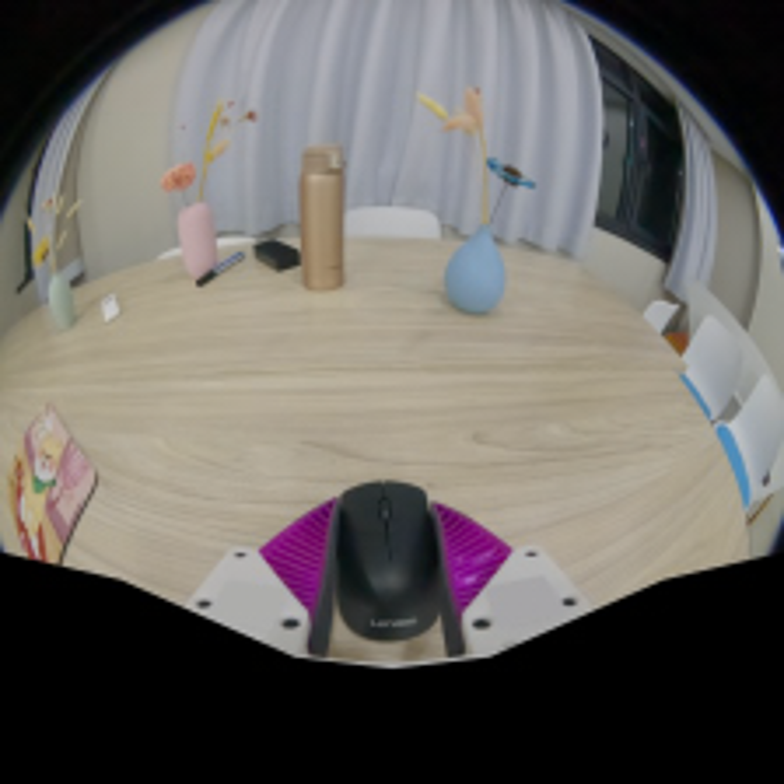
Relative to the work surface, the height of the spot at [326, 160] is 7.7 inches.
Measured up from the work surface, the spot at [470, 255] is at 3.4 inches.
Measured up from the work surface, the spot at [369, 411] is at 0.0 inches.
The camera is 7.8 inches above the work surface.
